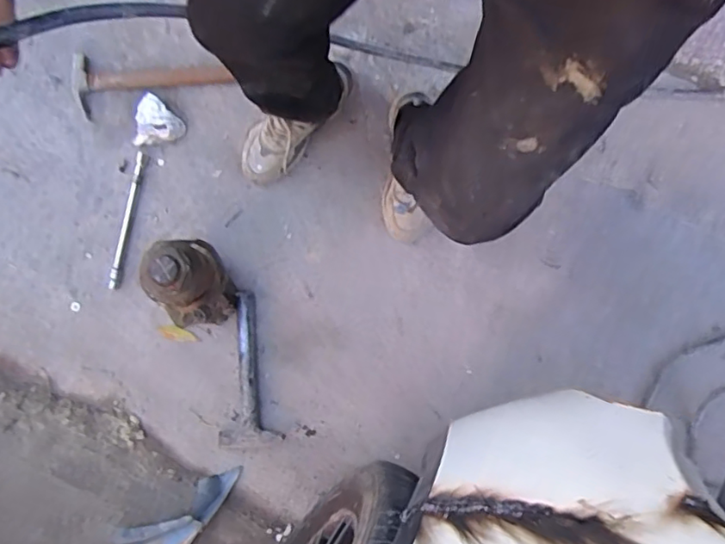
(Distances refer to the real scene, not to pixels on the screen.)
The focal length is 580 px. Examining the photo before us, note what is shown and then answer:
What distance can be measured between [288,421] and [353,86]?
0.659 m

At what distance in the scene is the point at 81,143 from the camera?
3.620ft

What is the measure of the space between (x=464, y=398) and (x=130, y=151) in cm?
79.9

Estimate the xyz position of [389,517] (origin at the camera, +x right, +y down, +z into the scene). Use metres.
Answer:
(0.031, 0.299, 0.700)

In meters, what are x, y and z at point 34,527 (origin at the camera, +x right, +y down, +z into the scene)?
(-0.593, 0.461, 0.980)

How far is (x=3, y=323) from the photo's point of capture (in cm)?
106.5

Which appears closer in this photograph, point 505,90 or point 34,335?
point 505,90

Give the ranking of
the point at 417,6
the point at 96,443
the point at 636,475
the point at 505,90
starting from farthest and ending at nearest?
1. the point at 417,6
2. the point at 96,443
3. the point at 505,90
4. the point at 636,475

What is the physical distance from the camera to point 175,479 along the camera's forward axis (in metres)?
1.049

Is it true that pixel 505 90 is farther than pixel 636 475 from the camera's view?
Yes

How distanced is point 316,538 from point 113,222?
0.688m

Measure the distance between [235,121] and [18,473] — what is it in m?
0.772

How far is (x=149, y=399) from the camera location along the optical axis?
3.527 feet

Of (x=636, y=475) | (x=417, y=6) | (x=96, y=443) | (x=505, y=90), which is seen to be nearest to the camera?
(x=636, y=475)

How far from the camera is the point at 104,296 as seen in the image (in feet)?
3.526

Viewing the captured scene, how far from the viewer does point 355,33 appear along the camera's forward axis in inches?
46.15

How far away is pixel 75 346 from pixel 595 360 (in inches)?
38.79

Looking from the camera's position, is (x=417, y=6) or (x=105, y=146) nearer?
(x=105, y=146)

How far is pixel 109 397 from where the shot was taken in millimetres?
1068

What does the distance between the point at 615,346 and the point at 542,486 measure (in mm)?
725

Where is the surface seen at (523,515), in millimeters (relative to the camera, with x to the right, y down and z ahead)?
(126, 194, 470)

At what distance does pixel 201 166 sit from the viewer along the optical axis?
111.1 centimetres

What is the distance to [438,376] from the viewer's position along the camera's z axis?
1123 mm
